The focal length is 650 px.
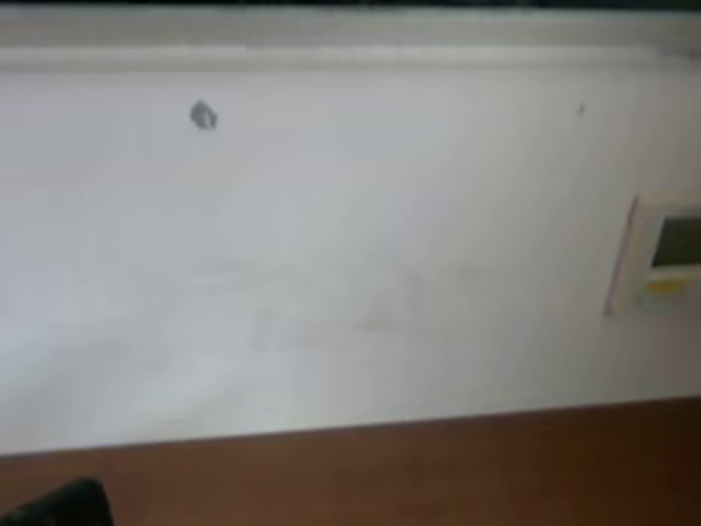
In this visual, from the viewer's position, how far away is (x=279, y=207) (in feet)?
1.685

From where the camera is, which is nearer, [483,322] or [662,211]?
[662,211]

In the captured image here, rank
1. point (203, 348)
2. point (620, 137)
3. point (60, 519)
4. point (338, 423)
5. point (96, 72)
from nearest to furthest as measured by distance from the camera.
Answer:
point (60, 519) → point (96, 72) → point (620, 137) → point (203, 348) → point (338, 423)

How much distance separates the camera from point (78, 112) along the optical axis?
46.5 centimetres

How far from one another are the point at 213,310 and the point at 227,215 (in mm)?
95

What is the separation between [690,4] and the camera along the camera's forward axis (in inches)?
19.45

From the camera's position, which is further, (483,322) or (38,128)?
(483,322)

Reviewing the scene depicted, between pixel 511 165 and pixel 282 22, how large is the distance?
0.655 feet

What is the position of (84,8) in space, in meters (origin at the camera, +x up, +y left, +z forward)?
(0.175, 0.181, 0.476)

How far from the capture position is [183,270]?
54.3 centimetres

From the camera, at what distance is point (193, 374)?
1.994 ft

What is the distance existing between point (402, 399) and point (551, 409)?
16.6 centimetres

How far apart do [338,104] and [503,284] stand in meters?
0.221

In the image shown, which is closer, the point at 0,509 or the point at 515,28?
the point at 515,28

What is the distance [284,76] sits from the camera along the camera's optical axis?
0.458m

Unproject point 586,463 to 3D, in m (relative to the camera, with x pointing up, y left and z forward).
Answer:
(-0.200, -0.235, 0.610)

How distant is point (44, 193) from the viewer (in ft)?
1.635

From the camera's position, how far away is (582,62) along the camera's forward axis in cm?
46.6

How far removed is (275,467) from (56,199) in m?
0.306

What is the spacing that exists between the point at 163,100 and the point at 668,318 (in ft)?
1.612

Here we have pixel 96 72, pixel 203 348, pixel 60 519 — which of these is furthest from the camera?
pixel 203 348

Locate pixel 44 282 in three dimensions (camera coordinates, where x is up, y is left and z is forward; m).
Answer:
(-0.016, 0.240, 0.542)

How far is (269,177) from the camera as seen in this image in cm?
49.9
